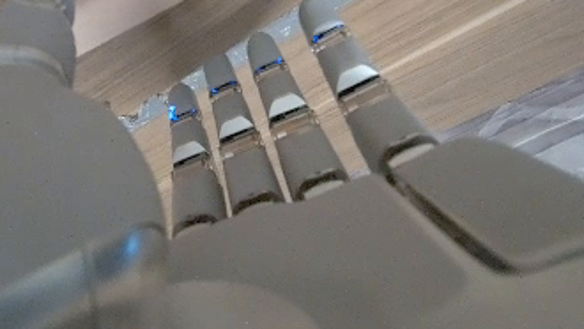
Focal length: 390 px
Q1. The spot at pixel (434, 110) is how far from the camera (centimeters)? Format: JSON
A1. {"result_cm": 40.2}

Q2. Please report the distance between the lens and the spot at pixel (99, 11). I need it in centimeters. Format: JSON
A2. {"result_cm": 13.7}

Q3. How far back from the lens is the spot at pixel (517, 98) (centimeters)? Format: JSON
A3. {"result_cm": 45.8}

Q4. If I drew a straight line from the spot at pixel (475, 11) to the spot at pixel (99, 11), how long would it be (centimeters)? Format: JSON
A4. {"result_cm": 24.6}

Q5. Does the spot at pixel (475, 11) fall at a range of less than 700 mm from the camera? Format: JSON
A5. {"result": true}

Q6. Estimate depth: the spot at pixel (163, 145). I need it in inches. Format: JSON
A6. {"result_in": 10.6}

